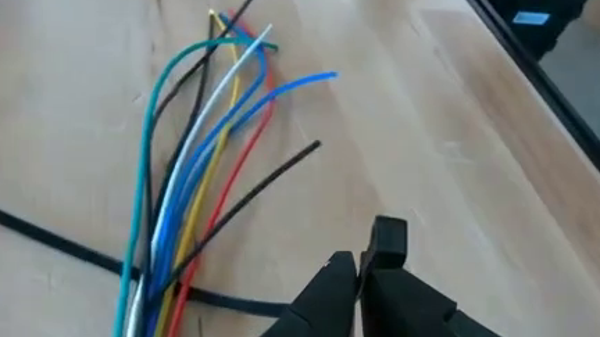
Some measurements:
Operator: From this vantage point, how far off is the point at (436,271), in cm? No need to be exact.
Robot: 18 centimetres
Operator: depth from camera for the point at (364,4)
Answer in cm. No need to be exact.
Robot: 30 centimetres
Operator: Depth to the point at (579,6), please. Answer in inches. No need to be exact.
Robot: 19 inches
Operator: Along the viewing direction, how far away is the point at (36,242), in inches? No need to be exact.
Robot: 6 inches
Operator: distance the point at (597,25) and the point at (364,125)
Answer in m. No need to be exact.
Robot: 2.71 metres
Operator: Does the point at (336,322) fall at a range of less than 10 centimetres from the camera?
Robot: yes
